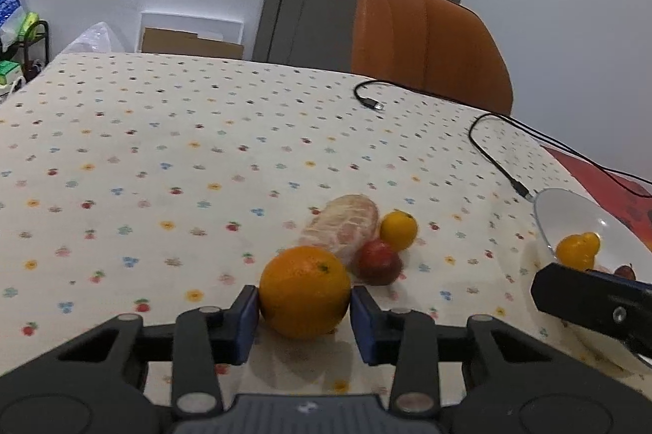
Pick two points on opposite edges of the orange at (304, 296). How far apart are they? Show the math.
Physical span: about 3.8 cm
Opposite edges: (304, 246), (304, 338)
Apparent span = 338 - 246 = 92 px
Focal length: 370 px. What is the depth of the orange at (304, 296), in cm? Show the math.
Depth = focal length * physical span / apparent span = 370 * 3.8 / 92 = 15.3 cm
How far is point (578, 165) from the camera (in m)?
0.516
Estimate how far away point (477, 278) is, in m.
0.223
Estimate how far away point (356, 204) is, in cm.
22.6
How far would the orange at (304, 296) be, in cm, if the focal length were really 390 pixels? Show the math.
Depth = focal length * physical span / apparent span = 390 * 3.8 / 92 = 16.1 cm
